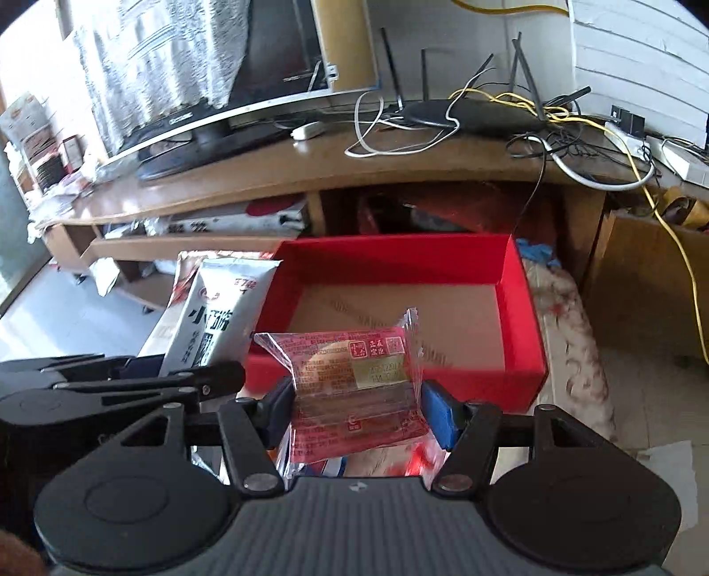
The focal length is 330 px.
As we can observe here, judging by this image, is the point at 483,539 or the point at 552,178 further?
the point at 552,178

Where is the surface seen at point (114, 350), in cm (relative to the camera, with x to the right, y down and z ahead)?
(-77.1, 13.5, 83.1)

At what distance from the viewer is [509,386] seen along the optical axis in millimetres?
233

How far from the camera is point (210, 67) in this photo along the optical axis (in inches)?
18.18

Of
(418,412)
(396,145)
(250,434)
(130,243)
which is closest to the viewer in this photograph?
(250,434)

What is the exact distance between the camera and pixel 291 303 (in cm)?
40.9

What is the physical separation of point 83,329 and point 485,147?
4.837 feet

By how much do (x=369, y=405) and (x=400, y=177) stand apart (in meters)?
0.316

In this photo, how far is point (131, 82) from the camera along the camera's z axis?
0.524 meters

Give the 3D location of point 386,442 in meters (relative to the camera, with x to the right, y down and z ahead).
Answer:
(0.012, 0.056, 0.128)

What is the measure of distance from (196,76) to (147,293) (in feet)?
1.858

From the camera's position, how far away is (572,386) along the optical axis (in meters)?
0.269

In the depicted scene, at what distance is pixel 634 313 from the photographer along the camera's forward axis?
0.360 meters

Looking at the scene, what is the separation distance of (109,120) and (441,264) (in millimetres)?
944

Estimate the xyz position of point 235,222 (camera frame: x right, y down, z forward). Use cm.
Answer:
(-20.6, -14.3, 51.5)

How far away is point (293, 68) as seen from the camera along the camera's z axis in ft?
1.564

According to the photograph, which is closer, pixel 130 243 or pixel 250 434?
pixel 250 434

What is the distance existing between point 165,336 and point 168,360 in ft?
0.906

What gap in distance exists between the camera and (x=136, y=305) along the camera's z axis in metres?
0.953

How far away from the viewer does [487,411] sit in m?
0.087

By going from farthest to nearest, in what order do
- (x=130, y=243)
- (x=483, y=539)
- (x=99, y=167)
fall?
(x=99, y=167)
(x=130, y=243)
(x=483, y=539)

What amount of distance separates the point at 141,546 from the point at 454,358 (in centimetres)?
31.5

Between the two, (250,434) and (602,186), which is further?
(602,186)
